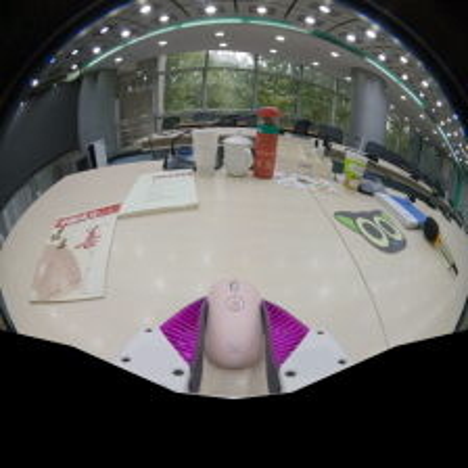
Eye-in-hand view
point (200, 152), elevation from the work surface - 8 cm
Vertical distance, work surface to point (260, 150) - 9 cm
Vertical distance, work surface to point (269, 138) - 13 cm
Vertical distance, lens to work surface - 19 cm
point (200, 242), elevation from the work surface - 0 cm
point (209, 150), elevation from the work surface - 8 cm
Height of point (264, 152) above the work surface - 8 cm
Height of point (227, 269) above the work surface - 0 cm
